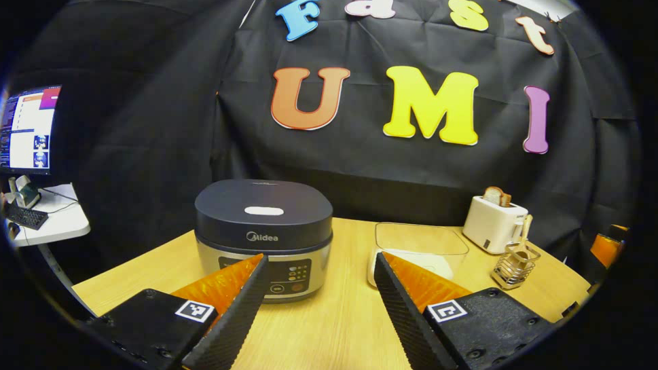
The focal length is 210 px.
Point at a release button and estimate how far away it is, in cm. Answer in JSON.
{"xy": [264, 210], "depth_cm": 25.6}
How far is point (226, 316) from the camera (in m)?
0.062
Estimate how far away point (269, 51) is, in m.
0.784
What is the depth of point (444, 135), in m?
0.606
